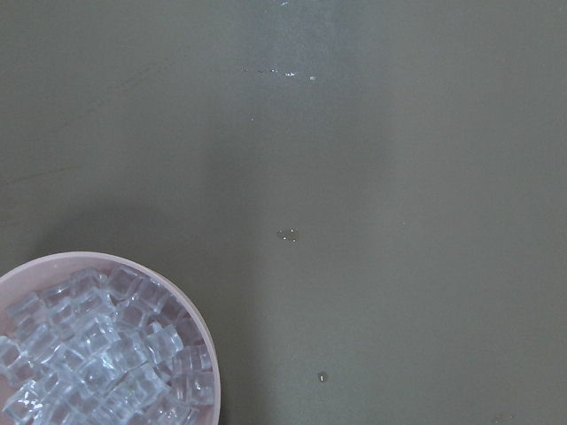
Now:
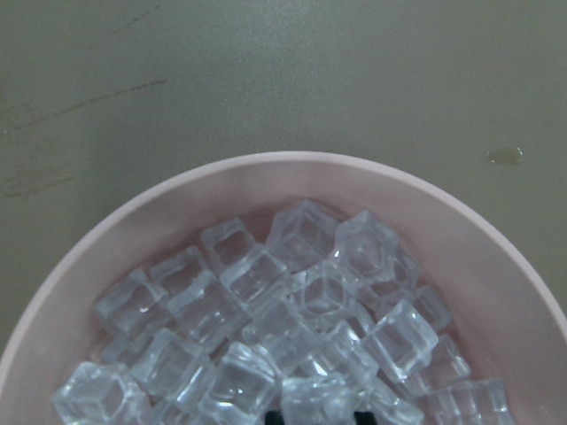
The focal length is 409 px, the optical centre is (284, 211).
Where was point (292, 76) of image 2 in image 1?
[158, 170]
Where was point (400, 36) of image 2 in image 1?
[232, 149]
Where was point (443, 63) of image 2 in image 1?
[257, 169]
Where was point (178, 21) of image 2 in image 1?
[91, 127]
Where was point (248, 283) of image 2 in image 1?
[86, 306]
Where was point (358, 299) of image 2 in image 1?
[143, 322]
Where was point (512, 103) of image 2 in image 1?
[299, 200]
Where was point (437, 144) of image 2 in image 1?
[244, 223]
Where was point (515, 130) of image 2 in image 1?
[297, 219]
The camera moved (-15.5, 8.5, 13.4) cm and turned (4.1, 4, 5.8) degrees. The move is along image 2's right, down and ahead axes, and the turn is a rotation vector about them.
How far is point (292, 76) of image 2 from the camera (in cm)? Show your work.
Match in image 1: (158, 170)
Lens distortion: small
Without the rotation = (158, 170) rotated by (-4.1, -4, -5.8) degrees = (124, 213)
Disparity in x = 124 - 292 = -168 px
Pixels from centre = 124 - 284 = -160 px
Depth = (focal length * move right - pixels from centre * move ahead) / disparity = (409 * (-15.5) - (-160) * 13.4) / (-168) = (-6339.5 - (-2144)) / (-168) = -4195.5 / (-168) = 25.0 cm
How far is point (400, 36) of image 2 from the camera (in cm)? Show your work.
Match in image 1: (232, 149)
Lens distortion: small
Without the rotation = (232, 149) rotated by (-4.1, -4, -5.8) degrees = (199, 185)
Disparity in x = 199 - 400 = -201 px
Pixels from centre = 199 - 284 = -85 px
Depth = (focal length * move right - pixels from centre * move ahead) / disparity = (409 * (-15.5) - (-85) * 13.4) / (-201) = (-6339.5 - (-1139)) / (-201) = -5200.5 / (-201) = 25.9 cm
